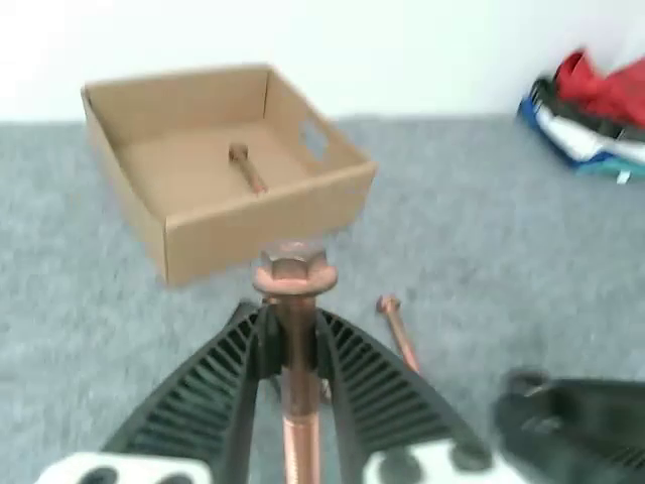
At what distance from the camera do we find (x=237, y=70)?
1.527 ft

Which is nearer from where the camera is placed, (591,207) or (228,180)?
(228,180)

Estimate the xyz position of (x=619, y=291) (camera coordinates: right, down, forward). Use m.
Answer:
(0.297, 0.050, 0.455)

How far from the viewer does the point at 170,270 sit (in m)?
0.33

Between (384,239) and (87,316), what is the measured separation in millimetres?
258

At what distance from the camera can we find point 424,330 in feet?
1.22

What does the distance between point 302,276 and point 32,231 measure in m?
0.33

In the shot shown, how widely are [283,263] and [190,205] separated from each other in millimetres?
319

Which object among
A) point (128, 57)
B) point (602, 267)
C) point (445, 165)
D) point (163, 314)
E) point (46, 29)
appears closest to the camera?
point (163, 314)

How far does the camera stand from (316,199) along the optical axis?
371 millimetres

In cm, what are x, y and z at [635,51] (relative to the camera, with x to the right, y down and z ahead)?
(46.4, -28.1, 66.9)

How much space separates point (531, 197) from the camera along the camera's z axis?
54.2 cm

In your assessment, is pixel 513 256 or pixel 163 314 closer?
pixel 163 314

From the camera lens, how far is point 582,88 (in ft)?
2.01

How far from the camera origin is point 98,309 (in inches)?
12.68

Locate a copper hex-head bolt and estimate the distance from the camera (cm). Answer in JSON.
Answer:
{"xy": [290, 275], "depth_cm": 11.3}

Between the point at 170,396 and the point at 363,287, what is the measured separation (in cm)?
30.4

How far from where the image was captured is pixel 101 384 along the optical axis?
286mm
